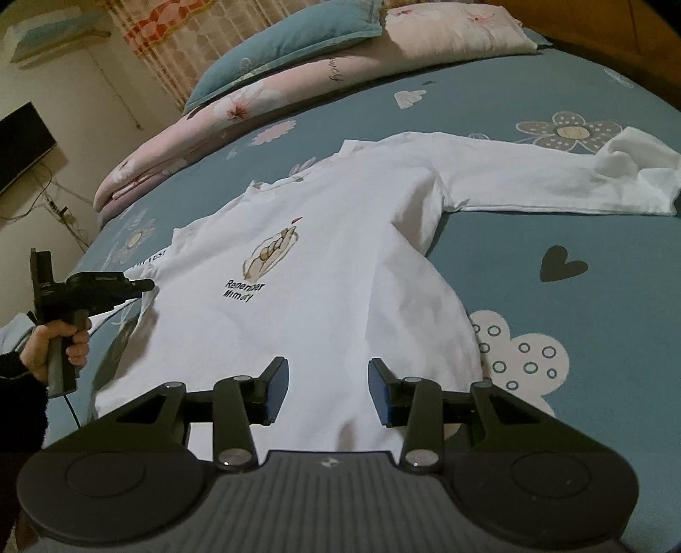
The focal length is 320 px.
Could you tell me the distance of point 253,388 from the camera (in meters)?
0.102

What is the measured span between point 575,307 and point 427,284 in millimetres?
109

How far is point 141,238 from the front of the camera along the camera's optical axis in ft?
2.264

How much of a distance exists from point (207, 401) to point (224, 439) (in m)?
0.028

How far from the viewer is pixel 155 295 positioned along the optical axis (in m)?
0.428

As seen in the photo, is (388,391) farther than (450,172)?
No

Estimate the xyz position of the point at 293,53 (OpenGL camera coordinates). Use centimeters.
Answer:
(-10.4, 67.7, -70.4)

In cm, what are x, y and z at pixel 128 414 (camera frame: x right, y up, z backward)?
(-5.7, -3.4, -7.1)

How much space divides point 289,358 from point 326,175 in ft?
0.927

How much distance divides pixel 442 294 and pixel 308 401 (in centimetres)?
11.8

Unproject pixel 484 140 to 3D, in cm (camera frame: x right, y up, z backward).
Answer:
(19.2, 19.0, -33.0)

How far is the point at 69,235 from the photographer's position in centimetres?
148.9

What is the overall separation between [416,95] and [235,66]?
61.1 cm

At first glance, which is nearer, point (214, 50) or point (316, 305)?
point (316, 305)

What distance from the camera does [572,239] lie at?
0.646ft

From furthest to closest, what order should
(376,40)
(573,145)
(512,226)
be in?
(376,40) → (573,145) → (512,226)

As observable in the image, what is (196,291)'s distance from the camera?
387 mm

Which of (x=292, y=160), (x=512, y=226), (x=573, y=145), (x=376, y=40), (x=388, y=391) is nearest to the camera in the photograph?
(x=388, y=391)

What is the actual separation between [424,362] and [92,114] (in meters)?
2.801

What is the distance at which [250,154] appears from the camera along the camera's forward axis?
2.353 ft

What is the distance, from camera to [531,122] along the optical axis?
0.331 m

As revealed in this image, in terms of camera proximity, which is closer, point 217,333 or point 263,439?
point 263,439

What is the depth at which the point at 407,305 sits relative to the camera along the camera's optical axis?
183 mm
